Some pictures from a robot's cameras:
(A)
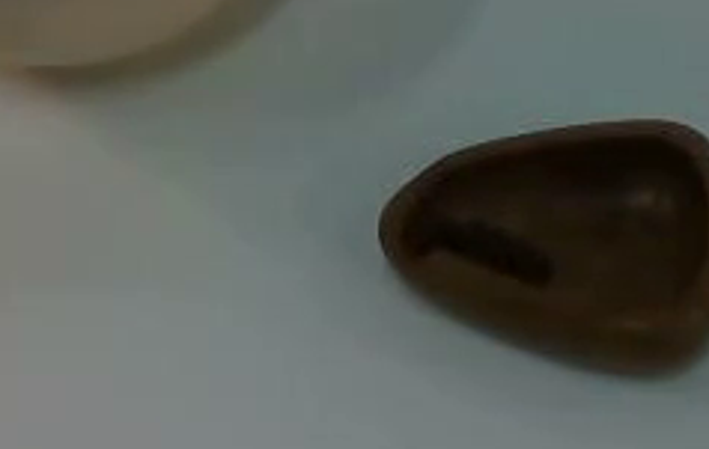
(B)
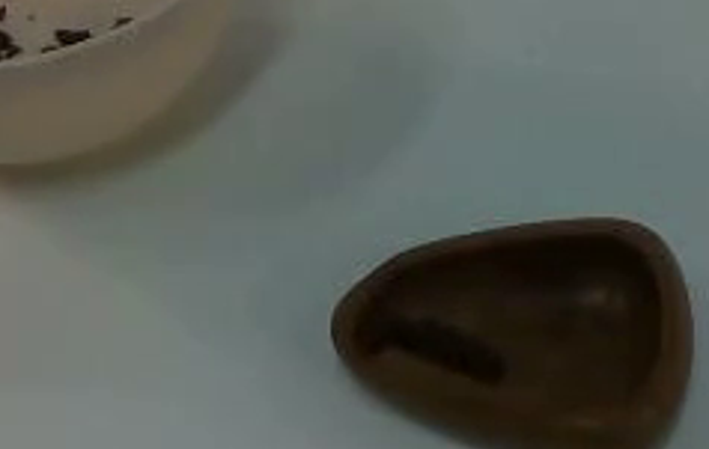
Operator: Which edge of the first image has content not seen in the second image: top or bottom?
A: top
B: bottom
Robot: B
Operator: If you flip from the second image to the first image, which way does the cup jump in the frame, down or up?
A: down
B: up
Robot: B
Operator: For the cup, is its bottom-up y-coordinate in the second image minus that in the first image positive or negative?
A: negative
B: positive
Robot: A
